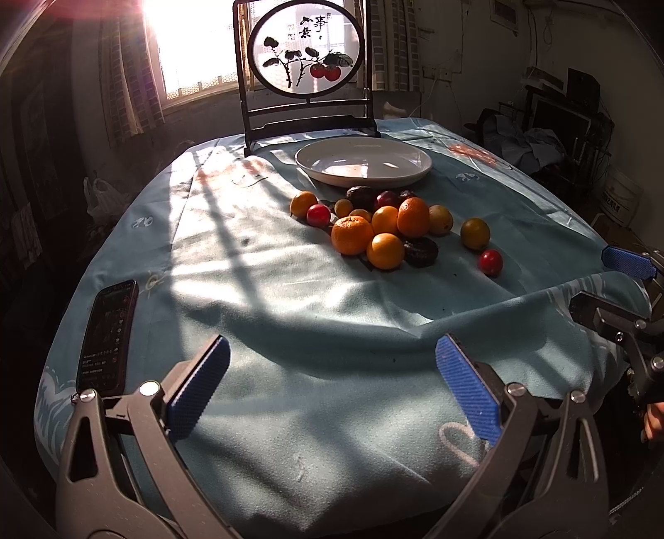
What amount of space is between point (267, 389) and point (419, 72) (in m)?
1.357

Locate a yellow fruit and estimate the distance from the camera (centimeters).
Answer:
(474, 233), 26.7 centimeters

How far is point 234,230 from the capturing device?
33.0 centimetres

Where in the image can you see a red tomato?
(490, 262)

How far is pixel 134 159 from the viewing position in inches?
40.10

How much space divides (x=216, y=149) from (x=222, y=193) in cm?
35.5

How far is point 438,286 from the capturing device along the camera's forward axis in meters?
0.239

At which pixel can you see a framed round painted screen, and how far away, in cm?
[305,58], 50.1 cm

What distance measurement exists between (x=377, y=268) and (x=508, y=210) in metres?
0.266

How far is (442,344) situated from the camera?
10.4cm

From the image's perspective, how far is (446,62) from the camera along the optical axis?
3.284 feet

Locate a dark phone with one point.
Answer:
[108, 334]

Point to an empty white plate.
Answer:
[409, 172]

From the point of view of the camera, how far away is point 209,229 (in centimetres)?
33.6

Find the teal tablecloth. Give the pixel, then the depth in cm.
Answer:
(291, 315), 20.3 cm

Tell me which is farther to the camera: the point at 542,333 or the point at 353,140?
the point at 353,140

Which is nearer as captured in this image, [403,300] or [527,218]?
[403,300]

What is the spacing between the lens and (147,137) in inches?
38.51

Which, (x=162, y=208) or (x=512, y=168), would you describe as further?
(x=512, y=168)

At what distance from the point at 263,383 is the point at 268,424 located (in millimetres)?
40

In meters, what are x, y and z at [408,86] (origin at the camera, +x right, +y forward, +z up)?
(0.368, 0.977, 0.853)

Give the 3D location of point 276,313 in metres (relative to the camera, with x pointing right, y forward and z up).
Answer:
(-0.046, 0.206, -0.042)

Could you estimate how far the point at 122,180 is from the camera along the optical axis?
3.474ft
